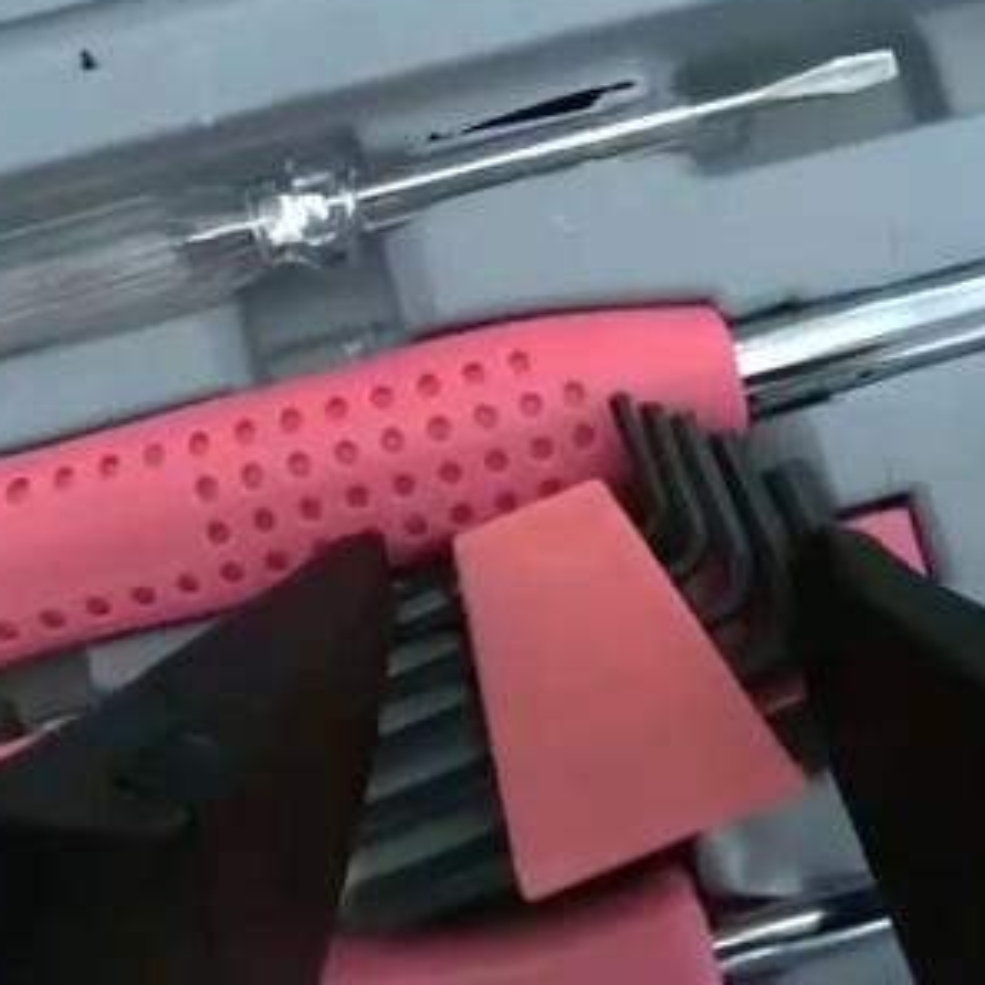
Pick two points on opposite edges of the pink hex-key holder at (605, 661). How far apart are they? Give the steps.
True size ≈ 3.3 cm
Opposite edges: (532, 504), (667, 846)
Size in pixels = √((667 − 532)² + (846 − 504)²) = 368 px
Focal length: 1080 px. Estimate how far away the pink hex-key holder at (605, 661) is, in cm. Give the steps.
Distance from the camera = focal length × true size ÷ size in pixels = 1080 × 3.3 ÷ 368 = 9.7 cm
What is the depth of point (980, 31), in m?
0.117
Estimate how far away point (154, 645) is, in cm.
10.7
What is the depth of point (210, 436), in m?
0.103
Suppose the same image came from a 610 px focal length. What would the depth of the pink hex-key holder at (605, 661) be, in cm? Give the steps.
Distance from the camera = focal length × true size ÷ size in pixels = 610 × 3.3 ÷ 368 = 5.5 cm
